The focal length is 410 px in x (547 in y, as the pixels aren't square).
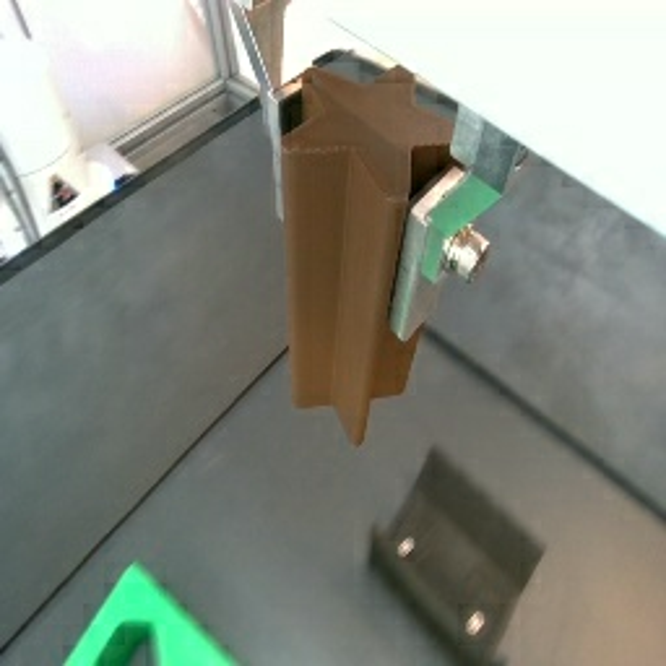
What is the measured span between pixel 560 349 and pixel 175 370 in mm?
430

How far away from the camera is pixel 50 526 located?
39.2 cm

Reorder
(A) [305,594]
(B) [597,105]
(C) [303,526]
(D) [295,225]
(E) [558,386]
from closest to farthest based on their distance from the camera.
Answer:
1. (B) [597,105]
2. (D) [295,225]
3. (A) [305,594]
4. (C) [303,526]
5. (E) [558,386]

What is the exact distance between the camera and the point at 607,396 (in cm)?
42.8

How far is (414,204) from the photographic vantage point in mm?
113

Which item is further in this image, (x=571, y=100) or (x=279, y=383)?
(x=279, y=383)

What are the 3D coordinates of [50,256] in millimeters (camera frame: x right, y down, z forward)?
(-270, -59, 398)

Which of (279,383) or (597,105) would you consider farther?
(279,383)

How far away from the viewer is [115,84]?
817 mm

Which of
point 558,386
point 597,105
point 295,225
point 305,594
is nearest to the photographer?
point 597,105

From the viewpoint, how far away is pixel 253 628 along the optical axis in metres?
0.375

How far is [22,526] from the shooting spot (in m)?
0.380

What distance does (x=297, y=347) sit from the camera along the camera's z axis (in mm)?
164

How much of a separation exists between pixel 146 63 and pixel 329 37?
1.308 feet

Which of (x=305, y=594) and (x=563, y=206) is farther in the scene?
(x=563, y=206)

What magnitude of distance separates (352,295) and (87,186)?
0.554 m

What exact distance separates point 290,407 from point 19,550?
0.283 metres

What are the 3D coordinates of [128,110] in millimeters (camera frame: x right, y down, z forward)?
(-414, -357, 853)

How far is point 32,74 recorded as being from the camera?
0.459 meters

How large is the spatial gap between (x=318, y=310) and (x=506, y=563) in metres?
0.329

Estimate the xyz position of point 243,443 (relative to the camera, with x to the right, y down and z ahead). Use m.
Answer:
(-0.094, 0.093, 0.470)

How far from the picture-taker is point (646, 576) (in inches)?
15.04

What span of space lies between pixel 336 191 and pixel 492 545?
353 mm
